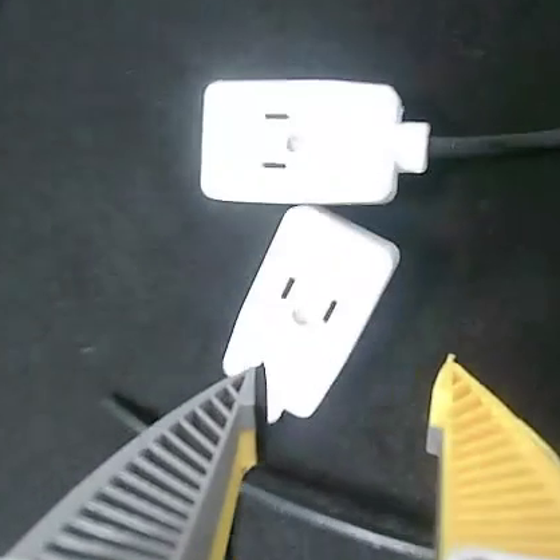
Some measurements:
(1) Please give distance of the tilted socket located at (x=311, y=306) from the flat socket located at (x=302, y=141). Measure in m.
Solution: 0.04
(2) Find the depth of the tilted socket located at (x=311, y=306). Measure in m.
Solution: 0.15
(3) With the gripper opened to 0.02 m, will the flat socket located at (x=302, y=141) fit between the fingers?
Solution: no
(4) Before I go further, how long is the flat socket located at (x=302, y=141)? Measure in m.
Solution: 0.06
